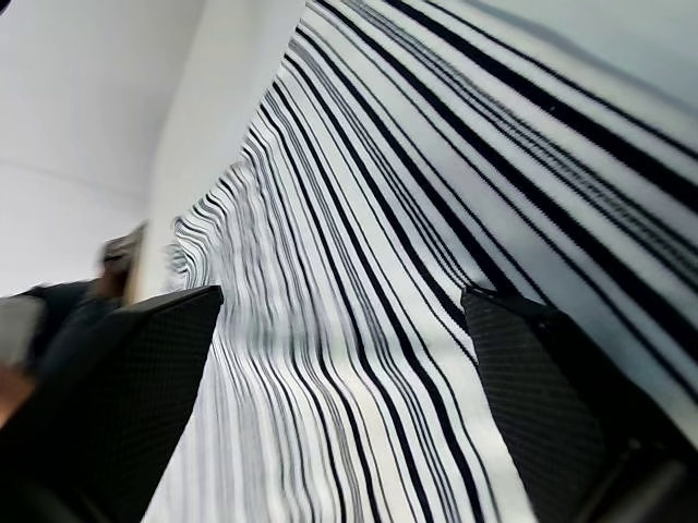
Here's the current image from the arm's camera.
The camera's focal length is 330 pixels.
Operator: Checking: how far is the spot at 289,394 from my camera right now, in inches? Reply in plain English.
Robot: Along the camera's viewing axis, the spot at 289,394 is 7.6 in out.
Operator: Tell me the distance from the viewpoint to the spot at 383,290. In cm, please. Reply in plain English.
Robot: Relative to the camera, the spot at 383,290 sits at a depth of 14.0 cm.
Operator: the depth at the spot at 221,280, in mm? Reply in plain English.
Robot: The spot at 221,280 is at a depth of 313 mm.
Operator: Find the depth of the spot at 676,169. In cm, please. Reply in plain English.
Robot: The spot at 676,169 is at a depth of 7.7 cm.
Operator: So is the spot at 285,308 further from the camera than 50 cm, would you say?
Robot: no
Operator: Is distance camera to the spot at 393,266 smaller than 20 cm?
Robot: yes
